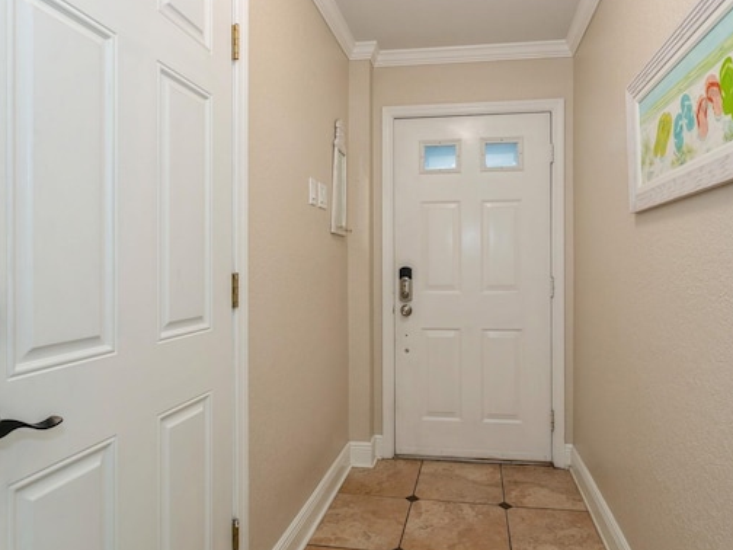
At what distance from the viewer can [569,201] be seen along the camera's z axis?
8.39 ft

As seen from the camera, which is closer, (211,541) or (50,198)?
(50,198)

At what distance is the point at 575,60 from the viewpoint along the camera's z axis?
98.6 inches

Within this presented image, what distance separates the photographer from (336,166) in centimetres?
244

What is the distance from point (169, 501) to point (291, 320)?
81 cm

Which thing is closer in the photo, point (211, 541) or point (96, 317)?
point (96, 317)

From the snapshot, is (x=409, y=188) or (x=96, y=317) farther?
(x=409, y=188)

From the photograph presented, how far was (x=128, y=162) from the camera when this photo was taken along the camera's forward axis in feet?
3.43

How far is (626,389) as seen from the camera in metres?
1.66

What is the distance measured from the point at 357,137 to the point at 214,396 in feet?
5.91

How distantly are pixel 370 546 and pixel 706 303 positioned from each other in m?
1.61

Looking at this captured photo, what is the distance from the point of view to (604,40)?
191cm

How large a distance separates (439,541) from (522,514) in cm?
46

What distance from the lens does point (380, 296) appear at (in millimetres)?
2809

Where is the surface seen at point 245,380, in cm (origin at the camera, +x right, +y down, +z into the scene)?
(-38, 34, 153)

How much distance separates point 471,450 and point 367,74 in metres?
2.32

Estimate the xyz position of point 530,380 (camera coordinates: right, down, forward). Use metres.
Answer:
(0.97, 0.62, 2.66)

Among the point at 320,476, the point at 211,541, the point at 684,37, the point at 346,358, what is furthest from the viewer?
the point at 346,358

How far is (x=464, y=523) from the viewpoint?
2088mm

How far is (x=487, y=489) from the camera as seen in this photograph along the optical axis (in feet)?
7.81

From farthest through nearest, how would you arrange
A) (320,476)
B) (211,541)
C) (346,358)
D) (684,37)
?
(346,358) > (320,476) > (211,541) > (684,37)

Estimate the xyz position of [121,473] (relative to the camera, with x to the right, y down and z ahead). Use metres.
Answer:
(-0.52, 0.42, 1.05)

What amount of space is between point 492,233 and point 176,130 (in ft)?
6.29
